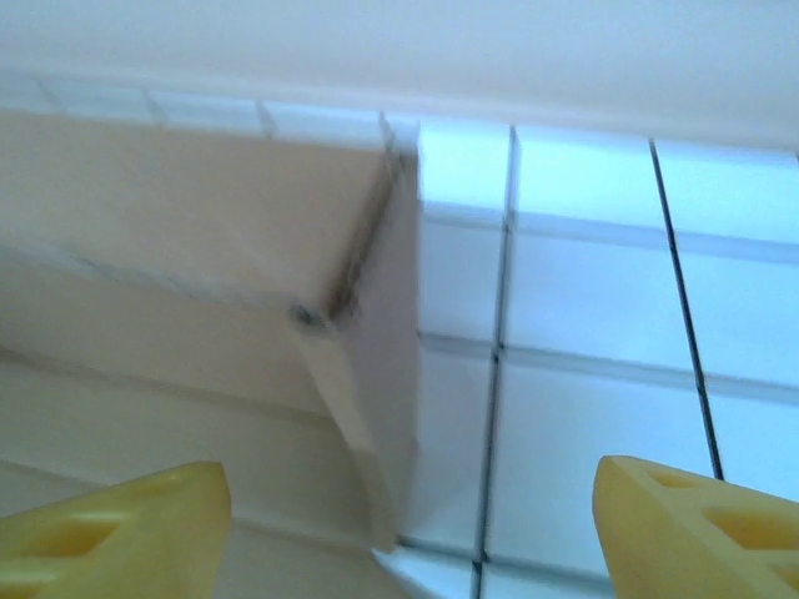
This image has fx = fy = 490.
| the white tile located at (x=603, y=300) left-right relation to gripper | right |
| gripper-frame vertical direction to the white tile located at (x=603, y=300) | down |
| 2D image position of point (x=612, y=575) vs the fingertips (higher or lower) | lower |
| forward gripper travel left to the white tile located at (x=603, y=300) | 18 centimeters |
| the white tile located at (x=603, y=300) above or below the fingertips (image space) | above |
